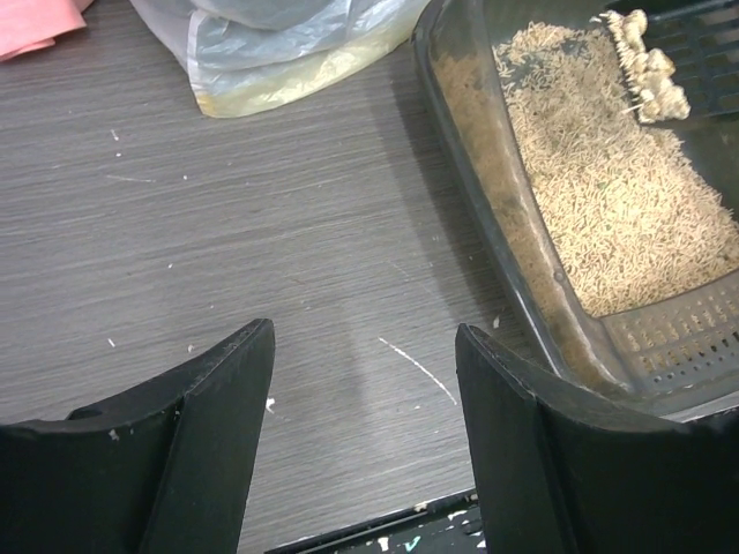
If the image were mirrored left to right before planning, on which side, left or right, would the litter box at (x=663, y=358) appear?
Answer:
left
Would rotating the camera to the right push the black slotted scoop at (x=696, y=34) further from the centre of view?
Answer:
no
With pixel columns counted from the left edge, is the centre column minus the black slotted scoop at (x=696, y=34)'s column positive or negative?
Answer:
negative
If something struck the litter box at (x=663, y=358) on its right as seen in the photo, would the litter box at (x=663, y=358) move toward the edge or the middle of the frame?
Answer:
the middle
